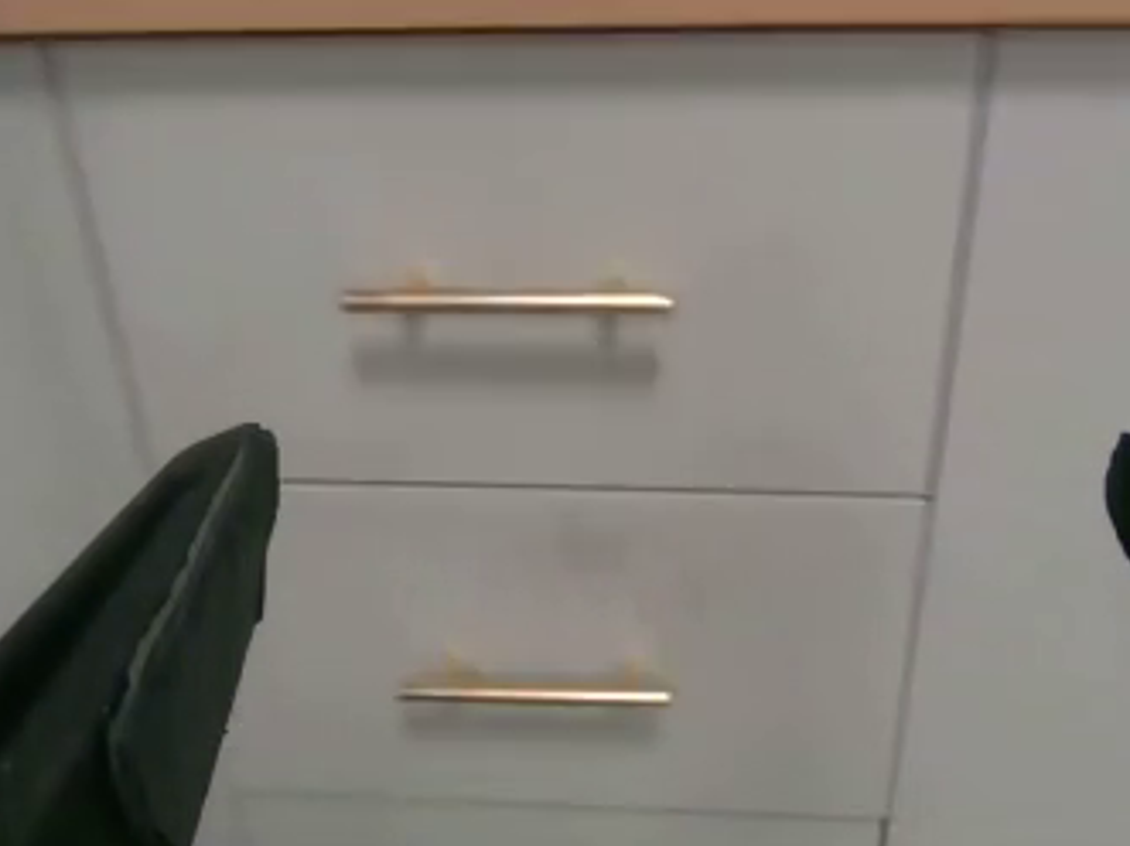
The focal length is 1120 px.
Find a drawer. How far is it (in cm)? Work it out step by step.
Location: (728, 172)
Endpoints: (107, 264), (950, 264)
Size in pixels = 950 - 107 = 843 px
Physical size ≈ 38.0 cm
Depth = focal length * physical size / size in pixels = 1120 * 38.0 / 843 = 50.5 cm
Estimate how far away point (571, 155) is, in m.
0.465
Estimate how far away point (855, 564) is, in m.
0.565
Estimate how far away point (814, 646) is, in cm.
59.7
